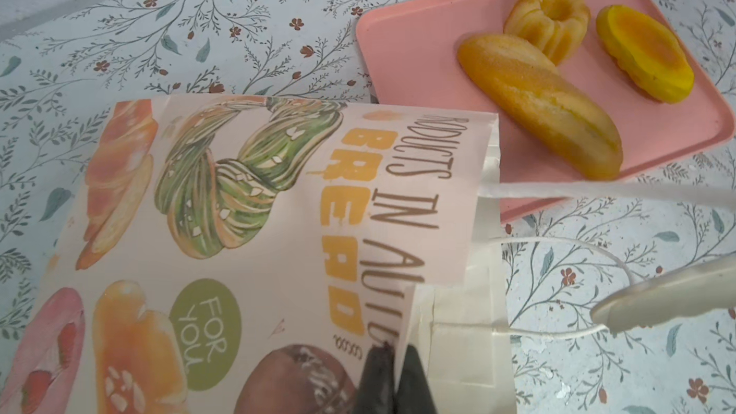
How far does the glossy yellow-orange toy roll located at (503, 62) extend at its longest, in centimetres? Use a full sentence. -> Physically, the glossy yellow-orange toy roll located at (503, 62) is about 19.0 centimetres in length.
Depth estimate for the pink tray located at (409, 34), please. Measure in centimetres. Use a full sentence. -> The pink tray located at (409, 34) appears at a camera distance of 41.8 centimetres.
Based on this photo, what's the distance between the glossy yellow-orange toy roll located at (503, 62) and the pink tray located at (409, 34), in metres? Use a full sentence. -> In the real scene, the glossy yellow-orange toy roll located at (503, 62) and the pink tray located at (409, 34) are separated by 0.121 metres, point to point.
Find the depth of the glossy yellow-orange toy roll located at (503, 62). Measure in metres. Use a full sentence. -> The glossy yellow-orange toy roll located at (503, 62) has a depth from the camera of 0.356 metres.
